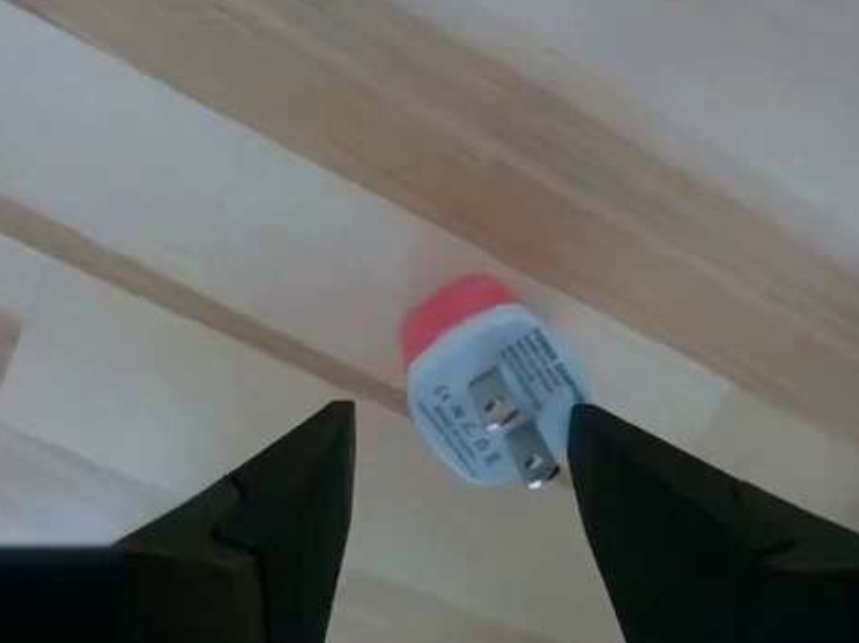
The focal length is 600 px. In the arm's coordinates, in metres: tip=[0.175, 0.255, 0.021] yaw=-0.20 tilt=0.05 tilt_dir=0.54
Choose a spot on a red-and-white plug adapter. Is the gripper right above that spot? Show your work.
Red-and-white plug adapter: at (491, 396)
Going straight down, the gripper lands at: (466, 423)
Error right in the image: about 0.004 m
Error up in the image: about 0.005 m
Image right, in the arm's axes = (cos(yaw), sin(yaw)) = (cos(-0.20), sin(-0.20)) = (0.980, -0.199)
Image up, in the arm's axes = (-sin(yaw), cos(yaw)) = (0.199, 0.980)
Move = error right * image right + error up * image up = 0.004 * (0.980, -0.199) + 0.005 * (0.199, 0.980) = (0.005, 0.004) m
Target = tip + move = (0.175, 0.255) + (0.005, 0.004) = (0.180, 0.259) m
Length of the move = sqrt(0.005^2 + 0.004^2) = 0.006 m
Lined up (within 0.02 m)? 0.006 < 0.02, so yes
